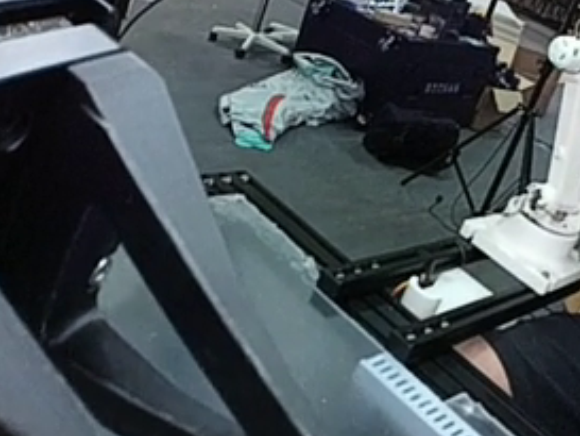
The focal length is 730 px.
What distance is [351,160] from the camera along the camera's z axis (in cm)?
315.1

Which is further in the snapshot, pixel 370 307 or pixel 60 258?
pixel 370 307

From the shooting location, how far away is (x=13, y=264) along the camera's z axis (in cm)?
12.5

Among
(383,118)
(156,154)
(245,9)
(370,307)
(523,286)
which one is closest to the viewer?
(156,154)

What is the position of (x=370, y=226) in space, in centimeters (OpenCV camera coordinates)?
(29.6, 3.1, 266.7)

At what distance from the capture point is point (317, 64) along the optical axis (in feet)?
11.52

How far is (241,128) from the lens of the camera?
3.08 meters

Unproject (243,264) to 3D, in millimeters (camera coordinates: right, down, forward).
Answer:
(-51, 51, 799)

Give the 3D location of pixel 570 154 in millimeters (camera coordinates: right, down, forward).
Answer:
(357, -83, 883)

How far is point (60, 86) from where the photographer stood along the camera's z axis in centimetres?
11.1

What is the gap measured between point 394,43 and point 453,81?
357 mm

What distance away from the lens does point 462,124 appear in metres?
3.40

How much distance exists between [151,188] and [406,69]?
3.29m

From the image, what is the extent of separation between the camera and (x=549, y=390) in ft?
2.75

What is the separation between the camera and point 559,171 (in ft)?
2.94

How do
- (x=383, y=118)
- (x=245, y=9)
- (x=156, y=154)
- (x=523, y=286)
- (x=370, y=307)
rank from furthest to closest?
(x=245, y=9), (x=383, y=118), (x=523, y=286), (x=370, y=307), (x=156, y=154)

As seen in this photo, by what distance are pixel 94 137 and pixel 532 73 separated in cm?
434.9

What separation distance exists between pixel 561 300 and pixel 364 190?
1.99 meters

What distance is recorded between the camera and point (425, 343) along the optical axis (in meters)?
0.75

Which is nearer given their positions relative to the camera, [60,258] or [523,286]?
[60,258]

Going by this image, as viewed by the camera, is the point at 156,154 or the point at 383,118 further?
the point at 383,118

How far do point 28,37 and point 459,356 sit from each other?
0.72 m

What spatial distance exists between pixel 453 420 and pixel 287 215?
0.36 m
